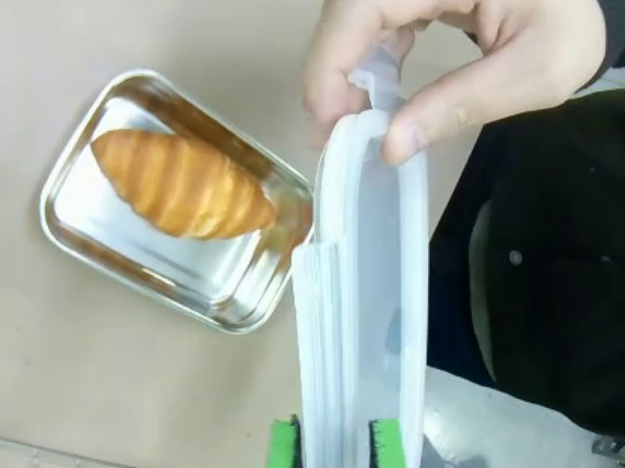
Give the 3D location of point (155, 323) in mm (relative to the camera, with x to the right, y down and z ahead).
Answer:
(-123, 69, 409)

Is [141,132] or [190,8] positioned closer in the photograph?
[141,132]

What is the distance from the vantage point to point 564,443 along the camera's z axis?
261.5 cm

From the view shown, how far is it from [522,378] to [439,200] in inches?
8.14

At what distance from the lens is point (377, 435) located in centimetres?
12.7

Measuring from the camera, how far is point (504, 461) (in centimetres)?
230.3

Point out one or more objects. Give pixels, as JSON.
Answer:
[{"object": "clear lid", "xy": [359, 351]}]

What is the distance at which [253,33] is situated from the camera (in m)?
0.423

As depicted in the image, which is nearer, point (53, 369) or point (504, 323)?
point (53, 369)

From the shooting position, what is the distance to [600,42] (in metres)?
0.179

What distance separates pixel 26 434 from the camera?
35.7cm

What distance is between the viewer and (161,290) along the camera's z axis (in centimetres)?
40.5

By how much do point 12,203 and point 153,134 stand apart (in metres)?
0.111

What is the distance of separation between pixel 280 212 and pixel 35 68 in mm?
217

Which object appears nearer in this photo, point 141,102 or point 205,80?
point 141,102

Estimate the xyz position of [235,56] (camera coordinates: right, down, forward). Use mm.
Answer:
(-61, -143, 418)

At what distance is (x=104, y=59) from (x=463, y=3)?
0.916 feet

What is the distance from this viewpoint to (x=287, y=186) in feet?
1.353
